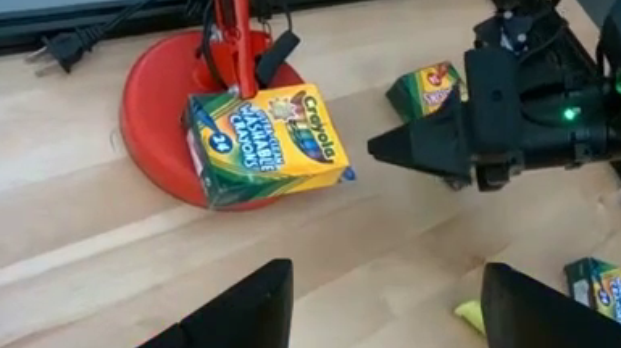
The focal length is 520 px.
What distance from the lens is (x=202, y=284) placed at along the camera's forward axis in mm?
348

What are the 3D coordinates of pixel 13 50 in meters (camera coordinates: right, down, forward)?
(-0.205, -0.085, 0.372)

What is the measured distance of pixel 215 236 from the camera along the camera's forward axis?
0.368 meters

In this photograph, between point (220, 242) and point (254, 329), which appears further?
point (220, 242)

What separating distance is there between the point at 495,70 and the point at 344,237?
17.8cm

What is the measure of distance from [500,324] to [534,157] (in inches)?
10.86

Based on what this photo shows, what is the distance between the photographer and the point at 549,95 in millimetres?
336

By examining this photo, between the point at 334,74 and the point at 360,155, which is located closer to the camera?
the point at 360,155

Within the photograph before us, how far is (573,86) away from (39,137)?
35.2 cm

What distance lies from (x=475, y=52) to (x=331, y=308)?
0.201 metres

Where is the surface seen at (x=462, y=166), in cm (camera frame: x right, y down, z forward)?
(10.1, -0.5, 34.4)

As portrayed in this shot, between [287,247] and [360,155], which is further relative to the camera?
[360,155]

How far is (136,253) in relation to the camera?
34.2 cm

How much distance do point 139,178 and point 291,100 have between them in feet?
0.390

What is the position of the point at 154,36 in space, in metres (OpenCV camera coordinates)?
(-0.125, -0.110, 0.428)

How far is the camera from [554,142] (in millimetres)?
332

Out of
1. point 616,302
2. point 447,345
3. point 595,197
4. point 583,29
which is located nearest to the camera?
point 447,345

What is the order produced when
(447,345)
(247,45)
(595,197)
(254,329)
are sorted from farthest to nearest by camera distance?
(595,197) > (447,345) > (247,45) > (254,329)

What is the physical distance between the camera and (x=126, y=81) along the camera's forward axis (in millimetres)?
378

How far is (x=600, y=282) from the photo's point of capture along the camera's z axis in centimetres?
45.3

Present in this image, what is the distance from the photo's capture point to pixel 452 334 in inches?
15.79

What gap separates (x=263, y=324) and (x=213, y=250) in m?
0.290

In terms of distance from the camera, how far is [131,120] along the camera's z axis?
36.2cm
